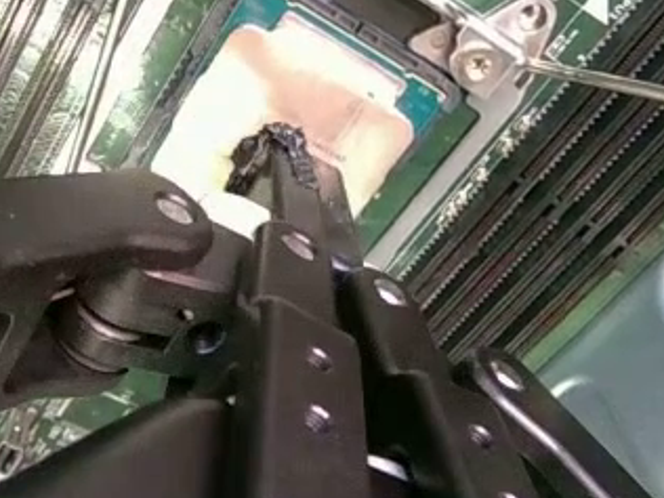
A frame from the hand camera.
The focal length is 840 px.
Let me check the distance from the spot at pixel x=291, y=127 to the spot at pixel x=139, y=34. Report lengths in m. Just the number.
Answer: 0.035
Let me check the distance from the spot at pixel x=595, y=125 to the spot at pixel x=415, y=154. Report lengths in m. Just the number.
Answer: 0.037
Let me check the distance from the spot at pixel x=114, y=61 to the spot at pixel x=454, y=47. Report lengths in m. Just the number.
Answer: 0.067
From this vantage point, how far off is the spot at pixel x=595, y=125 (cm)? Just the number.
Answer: 18.0
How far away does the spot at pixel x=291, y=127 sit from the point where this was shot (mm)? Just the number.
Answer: 163
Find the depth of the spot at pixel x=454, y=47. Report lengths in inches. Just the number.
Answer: 6.6
